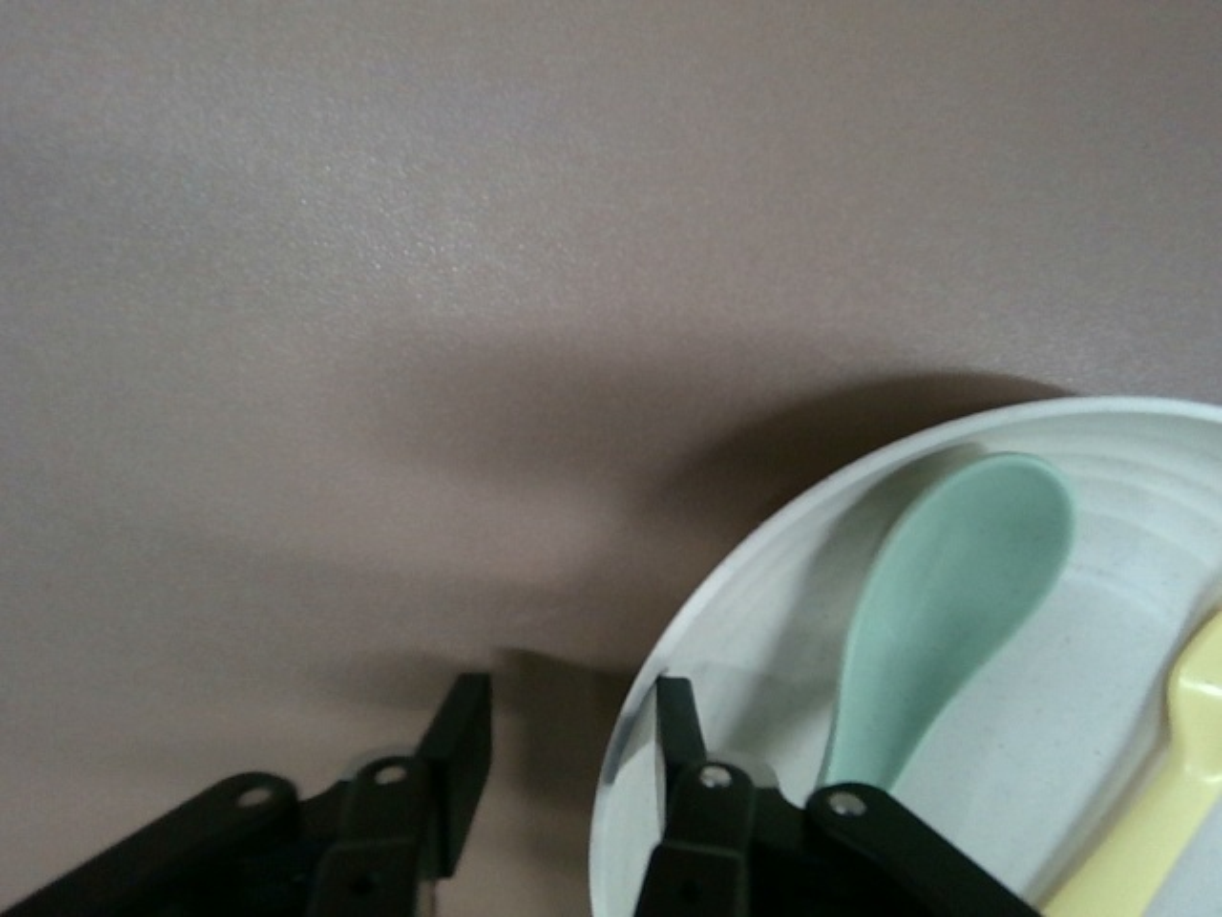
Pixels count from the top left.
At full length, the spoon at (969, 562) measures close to 7.2 centimetres.
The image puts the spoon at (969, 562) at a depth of 15.5 centimetres.
